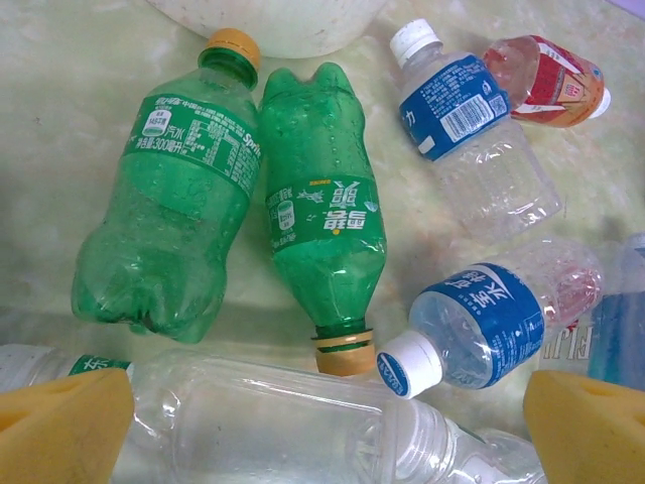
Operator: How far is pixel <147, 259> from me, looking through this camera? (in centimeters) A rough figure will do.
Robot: Roughly 15 centimeters
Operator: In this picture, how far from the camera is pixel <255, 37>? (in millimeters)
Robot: Roughly 239 millimeters
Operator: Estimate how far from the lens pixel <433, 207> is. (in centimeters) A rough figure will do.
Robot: Roughly 29 centimeters
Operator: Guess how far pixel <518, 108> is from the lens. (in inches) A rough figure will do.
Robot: Roughly 12 inches
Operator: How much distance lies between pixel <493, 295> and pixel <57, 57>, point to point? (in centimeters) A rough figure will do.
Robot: Roughly 27 centimeters
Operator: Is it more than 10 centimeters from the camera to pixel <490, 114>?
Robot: Yep
